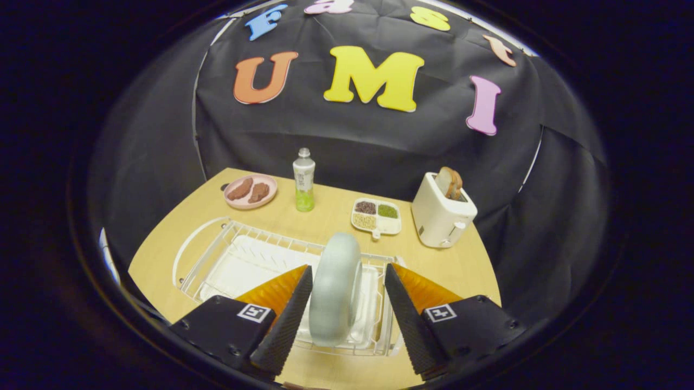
Which is farther out, the white toaster near x=442, y=214 or the divided snack tray near x=377, y=216?
Answer: I think the divided snack tray.
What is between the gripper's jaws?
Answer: a pale blue-grey dish
Find the depth of the small bottle near x=303, y=180. Measure in centimetres.
Answer: It's 49.1 centimetres away.
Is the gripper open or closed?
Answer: The gripper is partly open, with its jaws around an object.
What's the distance between the light wooden table near x=466, y=265 and the white toaster near x=442, y=214 in centimetres?
Answer: They're about 24.6 centimetres apart.
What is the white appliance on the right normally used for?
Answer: toasting bread
